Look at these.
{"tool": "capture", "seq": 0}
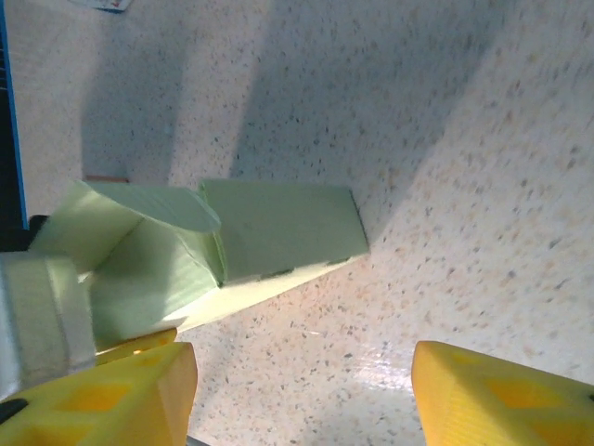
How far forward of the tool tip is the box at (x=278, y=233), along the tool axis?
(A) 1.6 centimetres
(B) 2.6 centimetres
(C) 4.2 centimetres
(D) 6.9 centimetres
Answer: (D)
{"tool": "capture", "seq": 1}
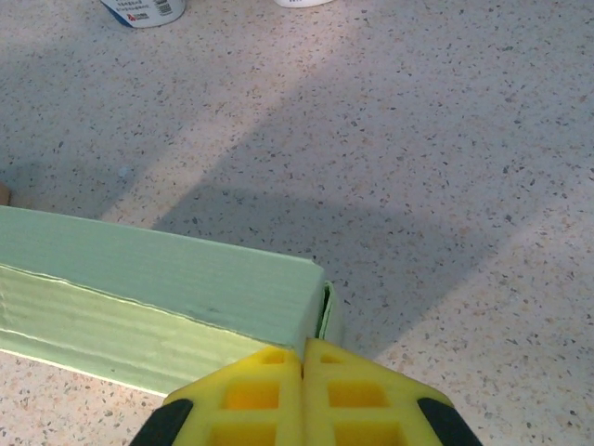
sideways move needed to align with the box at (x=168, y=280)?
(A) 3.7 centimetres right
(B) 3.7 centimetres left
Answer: (B)
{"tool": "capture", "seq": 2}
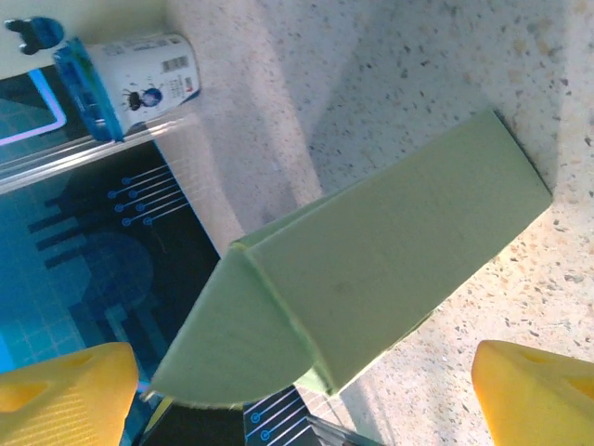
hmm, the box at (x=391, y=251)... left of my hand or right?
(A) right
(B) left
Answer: (A)
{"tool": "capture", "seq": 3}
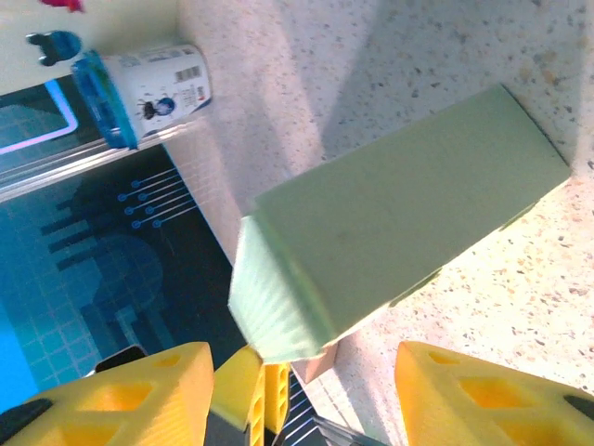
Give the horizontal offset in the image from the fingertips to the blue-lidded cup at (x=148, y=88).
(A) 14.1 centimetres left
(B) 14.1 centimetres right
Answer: (A)
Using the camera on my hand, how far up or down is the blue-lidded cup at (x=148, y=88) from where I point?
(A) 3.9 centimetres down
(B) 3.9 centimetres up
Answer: (B)
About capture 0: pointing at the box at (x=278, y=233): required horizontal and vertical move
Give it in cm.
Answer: 1.0 centimetres left / 0.1 centimetres up
